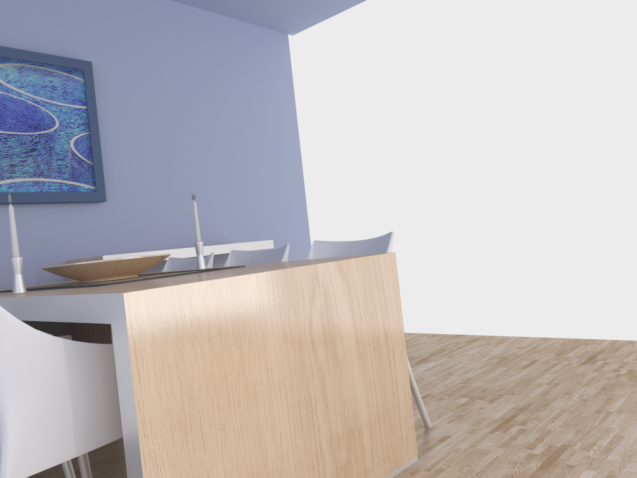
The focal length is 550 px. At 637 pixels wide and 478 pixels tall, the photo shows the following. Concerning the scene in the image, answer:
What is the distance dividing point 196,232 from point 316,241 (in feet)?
1.76

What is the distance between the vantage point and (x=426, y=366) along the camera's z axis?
126 inches

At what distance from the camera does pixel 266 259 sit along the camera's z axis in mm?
2769

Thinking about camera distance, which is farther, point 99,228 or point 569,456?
point 99,228

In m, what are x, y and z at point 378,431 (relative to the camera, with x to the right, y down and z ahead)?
(0.19, 0.61, 1.74)

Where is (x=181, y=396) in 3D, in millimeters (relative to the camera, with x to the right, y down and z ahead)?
(-307, 353, 1239)

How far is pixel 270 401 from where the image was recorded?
143cm

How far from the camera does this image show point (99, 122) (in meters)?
3.62

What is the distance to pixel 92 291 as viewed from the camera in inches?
54.6

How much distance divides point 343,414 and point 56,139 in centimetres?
263

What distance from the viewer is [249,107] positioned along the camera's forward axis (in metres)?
4.59

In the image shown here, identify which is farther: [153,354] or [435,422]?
[435,422]

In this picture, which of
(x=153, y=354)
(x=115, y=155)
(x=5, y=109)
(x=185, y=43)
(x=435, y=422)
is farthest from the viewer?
(x=185, y=43)

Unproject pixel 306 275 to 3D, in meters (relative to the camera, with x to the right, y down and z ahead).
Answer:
(-0.03, 0.10, 1.57)

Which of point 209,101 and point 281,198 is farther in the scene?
point 281,198

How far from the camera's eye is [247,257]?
2.84 meters

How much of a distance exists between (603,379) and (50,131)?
3.30 meters

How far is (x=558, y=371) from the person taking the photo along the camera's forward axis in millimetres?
2790

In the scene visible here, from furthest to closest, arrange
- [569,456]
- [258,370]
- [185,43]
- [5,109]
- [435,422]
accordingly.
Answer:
[185,43] > [5,109] > [435,422] > [569,456] > [258,370]

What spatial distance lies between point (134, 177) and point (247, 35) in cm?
169

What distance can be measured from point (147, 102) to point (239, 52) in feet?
3.44

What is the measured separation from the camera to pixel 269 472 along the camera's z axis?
1403mm

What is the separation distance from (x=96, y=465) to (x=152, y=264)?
2.69ft
